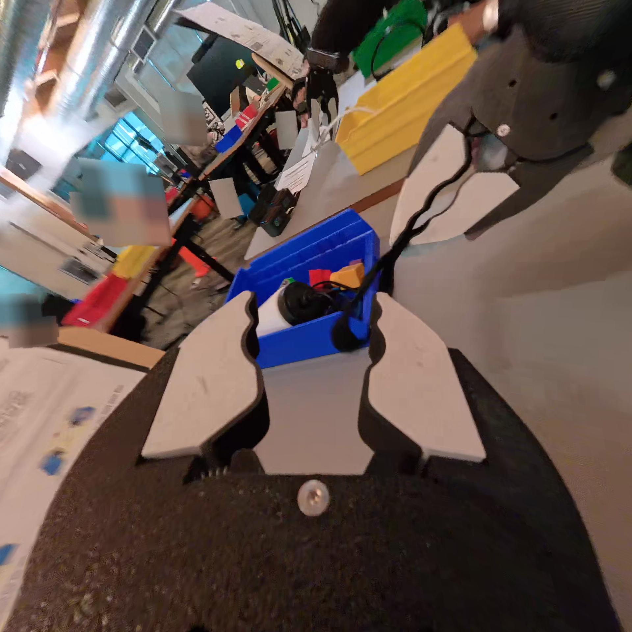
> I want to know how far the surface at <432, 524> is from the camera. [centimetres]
Looks like 4.6 cm.
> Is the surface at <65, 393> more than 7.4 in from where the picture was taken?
Yes
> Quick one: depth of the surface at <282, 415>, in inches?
Approximately 16.3 in.
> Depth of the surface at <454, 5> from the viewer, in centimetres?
Estimated at 72.7 cm.
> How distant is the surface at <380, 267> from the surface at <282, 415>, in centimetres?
Looks like 28.8 cm.
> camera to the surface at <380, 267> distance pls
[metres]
Depth: 0.237 m.
